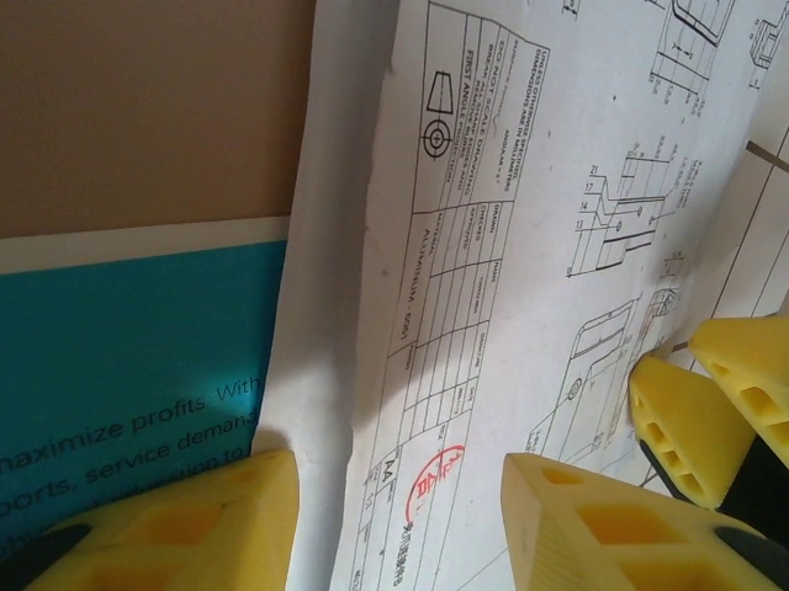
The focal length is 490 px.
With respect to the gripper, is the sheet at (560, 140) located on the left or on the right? Right
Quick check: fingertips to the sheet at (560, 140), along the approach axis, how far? 5.0 cm
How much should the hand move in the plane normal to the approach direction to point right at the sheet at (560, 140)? Right: 3.8 cm; up: 5.5 cm
